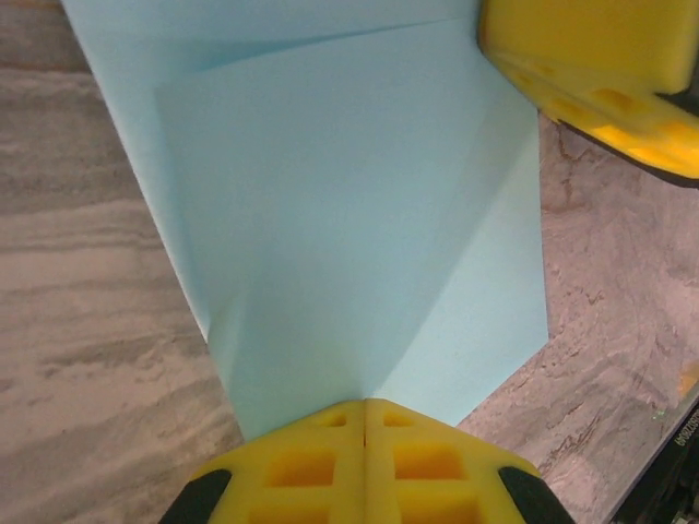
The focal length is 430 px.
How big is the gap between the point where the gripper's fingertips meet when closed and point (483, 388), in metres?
0.050

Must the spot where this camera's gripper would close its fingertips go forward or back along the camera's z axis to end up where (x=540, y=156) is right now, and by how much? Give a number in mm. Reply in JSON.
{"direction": "forward", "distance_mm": 25}

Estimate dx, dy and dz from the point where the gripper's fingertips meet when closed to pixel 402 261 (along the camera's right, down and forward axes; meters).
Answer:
(0.009, -0.035, 0.001)

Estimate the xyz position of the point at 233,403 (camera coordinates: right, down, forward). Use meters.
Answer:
(-0.022, 0.025, 0.077)

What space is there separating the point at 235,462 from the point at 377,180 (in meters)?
0.056

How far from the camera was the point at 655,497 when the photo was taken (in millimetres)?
267

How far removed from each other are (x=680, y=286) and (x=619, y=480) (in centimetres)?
11.4

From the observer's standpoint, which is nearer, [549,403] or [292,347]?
[292,347]

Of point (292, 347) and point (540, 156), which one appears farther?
point (540, 156)

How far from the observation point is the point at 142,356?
6.5 cm

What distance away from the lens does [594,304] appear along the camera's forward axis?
16.2 cm

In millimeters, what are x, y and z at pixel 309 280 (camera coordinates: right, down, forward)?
(-8, 3, 80)

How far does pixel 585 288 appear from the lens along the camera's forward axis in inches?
6.08

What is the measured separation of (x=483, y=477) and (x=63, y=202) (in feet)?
0.223

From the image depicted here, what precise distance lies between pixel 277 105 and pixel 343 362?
5.2 cm

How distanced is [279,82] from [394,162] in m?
0.029

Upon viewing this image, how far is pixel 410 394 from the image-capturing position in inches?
4.19

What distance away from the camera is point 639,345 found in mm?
205

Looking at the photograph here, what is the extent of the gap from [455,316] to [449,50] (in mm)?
62

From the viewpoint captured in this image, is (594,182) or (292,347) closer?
(292,347)

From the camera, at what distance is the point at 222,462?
0.066 meters

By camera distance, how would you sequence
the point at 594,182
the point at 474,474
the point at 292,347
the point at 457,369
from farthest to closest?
1. the point at 594,182
2. the point at 457,369
3. the point at 292,347
4. the point at 474,474

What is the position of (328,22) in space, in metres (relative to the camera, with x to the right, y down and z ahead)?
(-0.004, -0.040, 0.071)

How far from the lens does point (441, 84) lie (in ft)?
0.294

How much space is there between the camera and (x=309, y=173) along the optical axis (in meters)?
0.075

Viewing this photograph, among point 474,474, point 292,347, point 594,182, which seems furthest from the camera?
point 594,182

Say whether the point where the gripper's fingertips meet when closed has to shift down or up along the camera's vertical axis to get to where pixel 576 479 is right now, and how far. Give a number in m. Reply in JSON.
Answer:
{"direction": "down", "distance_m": 0.064}
